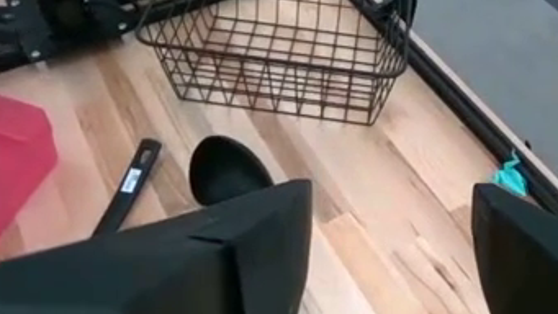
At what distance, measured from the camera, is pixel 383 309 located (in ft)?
1.697

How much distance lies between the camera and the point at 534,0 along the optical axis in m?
2.100

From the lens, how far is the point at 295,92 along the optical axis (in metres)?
0.672

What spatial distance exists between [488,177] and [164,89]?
40.5 centimetres

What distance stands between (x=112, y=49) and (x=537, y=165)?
550 mm

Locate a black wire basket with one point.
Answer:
(285,30)

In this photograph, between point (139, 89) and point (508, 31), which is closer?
point (139, 89)

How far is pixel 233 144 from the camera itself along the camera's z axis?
528 mm

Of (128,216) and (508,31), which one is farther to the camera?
(508,31)

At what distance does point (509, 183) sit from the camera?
580 mm

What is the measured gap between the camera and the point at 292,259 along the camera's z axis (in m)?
0.088

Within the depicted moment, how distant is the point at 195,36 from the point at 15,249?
337 mm

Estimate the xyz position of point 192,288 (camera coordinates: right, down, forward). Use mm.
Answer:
(-8, 13, 56)

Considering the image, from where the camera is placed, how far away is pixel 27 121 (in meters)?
0.597

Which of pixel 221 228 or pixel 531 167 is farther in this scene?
pixel 531 167

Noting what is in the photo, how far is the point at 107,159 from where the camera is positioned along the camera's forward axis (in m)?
0.618

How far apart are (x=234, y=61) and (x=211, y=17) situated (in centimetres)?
9.6

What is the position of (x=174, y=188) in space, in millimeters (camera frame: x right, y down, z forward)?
(-111, 33, 596)
